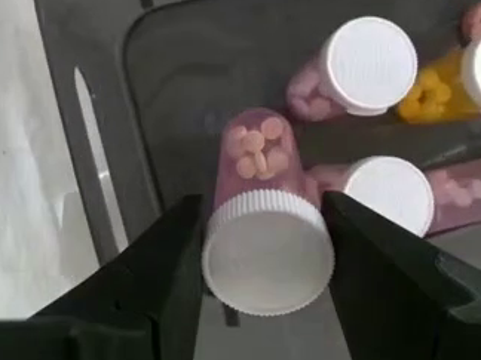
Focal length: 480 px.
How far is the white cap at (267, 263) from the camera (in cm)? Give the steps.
Real size ≈ 2.5 cm
Endpoints: (267, 190), (267, 314)
Size in pixels = 314 − 190 = 124 px
Distance from the camera = focal length × real size ÷ size in pixels = 480 × 2.5 ÷ 124 = 9.7 cm
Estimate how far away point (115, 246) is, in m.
0.185
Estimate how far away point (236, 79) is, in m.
0.192
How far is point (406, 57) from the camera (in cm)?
13.0
